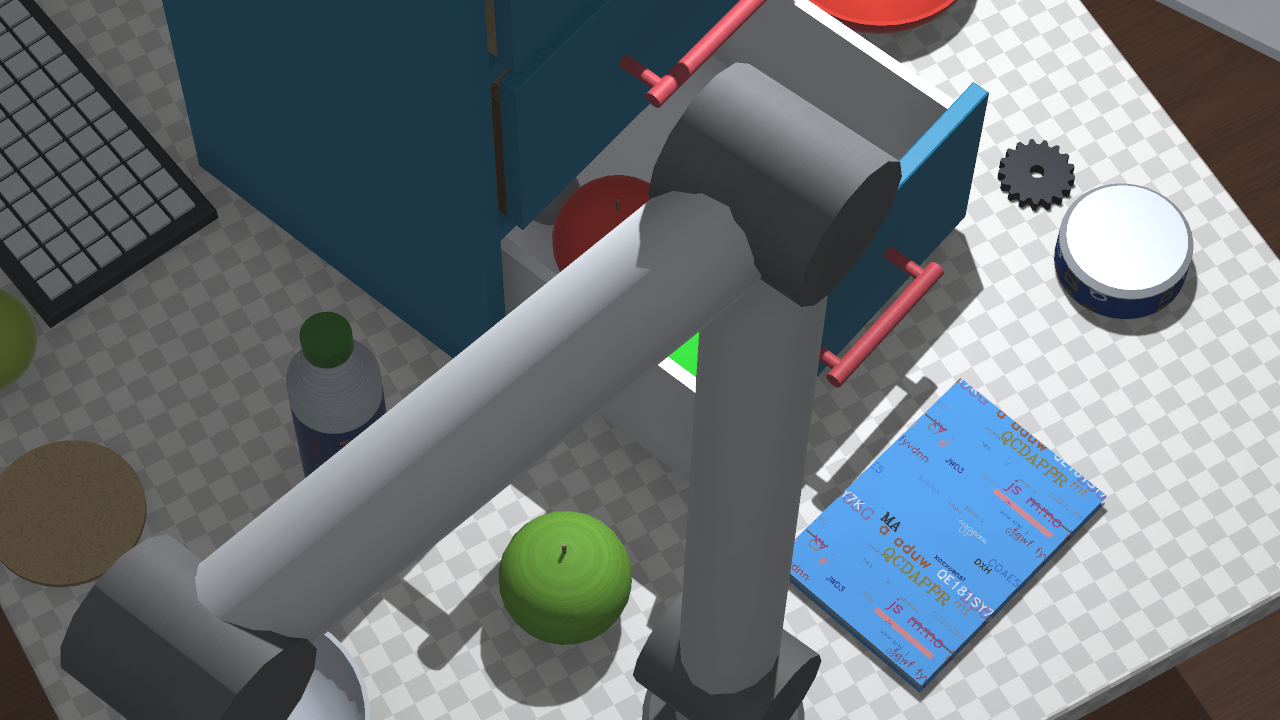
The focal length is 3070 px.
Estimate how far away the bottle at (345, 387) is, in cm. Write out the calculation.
Real size ≈ 5.4 cm
Opposite edges: (289, 399), (381, 381)
Size in the image = sqrt((381 - 289)^2 + (399 - 381)^2) = 94 px
Distance from the camera = focal length * real size / size in the image = 3070 * 5.4 / 94 = 176.4 cm
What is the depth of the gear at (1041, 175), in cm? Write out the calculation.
Real size ≈ 4.8 cm
Opposite edges: (1000, 168), (1073, 181)
Size in the image = sqrt((1073 - 1000)^2 + (181 - 168)^2) = 74 px
Distance from the camera = focal length * real size / size in the image = 3070 * 4.8 / 74 = 199.1 cm
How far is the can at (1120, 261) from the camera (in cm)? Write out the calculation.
Real size ≈ 8.8 cm
Opposite edges: (1107, 316), (1140, 186)
Size in the image = sqrt((1140 - 1107)^2 + (316 - 186)^2) = 134 px
Distance from the camera = focal length * real size / size in the image = 3070 * 8.8 / 134 = 201.6 cm
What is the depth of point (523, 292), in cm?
184.9
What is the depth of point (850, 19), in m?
2.016
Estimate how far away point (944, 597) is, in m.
1.852
